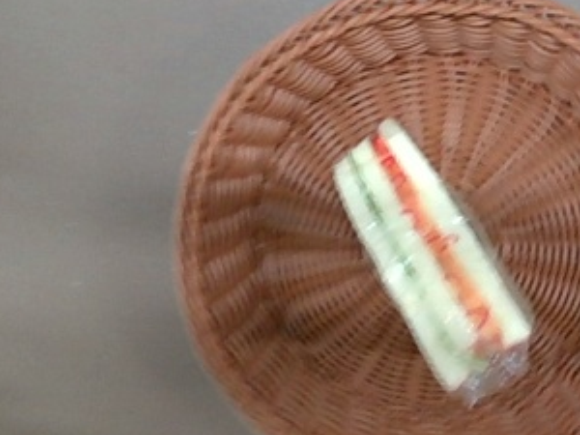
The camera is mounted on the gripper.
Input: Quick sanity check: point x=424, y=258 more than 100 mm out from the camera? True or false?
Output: true
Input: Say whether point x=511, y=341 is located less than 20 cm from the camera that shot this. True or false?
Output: false
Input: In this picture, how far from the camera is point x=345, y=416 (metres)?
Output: I'd say 0.458 m.
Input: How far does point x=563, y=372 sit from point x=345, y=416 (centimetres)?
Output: Roughly 13.6 cm.
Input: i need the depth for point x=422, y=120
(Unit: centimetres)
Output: About 42.5 cm from the camera.
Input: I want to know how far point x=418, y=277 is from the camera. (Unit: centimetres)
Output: The depth is 35.9 cm.
